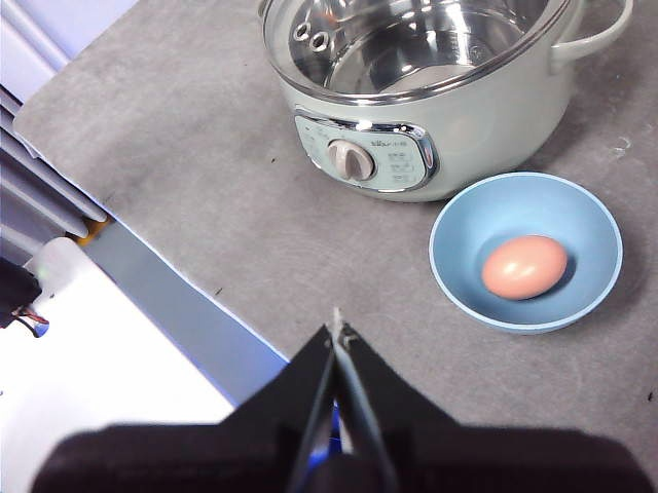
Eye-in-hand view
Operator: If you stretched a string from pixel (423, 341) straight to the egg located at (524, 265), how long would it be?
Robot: 9.5 centimeters
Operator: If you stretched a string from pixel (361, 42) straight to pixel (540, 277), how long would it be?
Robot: 27.1 centimeters
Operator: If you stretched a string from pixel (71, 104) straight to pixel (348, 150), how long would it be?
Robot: 55.1 centimeters
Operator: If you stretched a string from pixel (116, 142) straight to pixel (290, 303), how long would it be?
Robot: 36.2 centimeters
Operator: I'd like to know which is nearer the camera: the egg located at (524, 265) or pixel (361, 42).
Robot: The egg located at (524, 265)
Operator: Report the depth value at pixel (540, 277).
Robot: 32.3 centimeters
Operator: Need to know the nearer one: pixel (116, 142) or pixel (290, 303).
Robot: Pixel (290, 303)
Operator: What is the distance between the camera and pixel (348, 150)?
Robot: 33.0 centimeters
